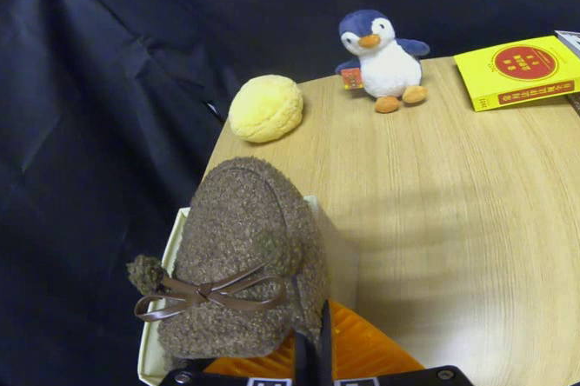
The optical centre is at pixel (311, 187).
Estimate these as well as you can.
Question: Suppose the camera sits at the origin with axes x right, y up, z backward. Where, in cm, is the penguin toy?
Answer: [13.1, 26.4, -46.5]

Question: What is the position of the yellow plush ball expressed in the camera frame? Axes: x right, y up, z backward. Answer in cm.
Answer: [-9.1, 17.5, -52.9]

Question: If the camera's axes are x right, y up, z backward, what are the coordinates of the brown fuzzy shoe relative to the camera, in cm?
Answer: [-3.1, -3.9, -12.8]

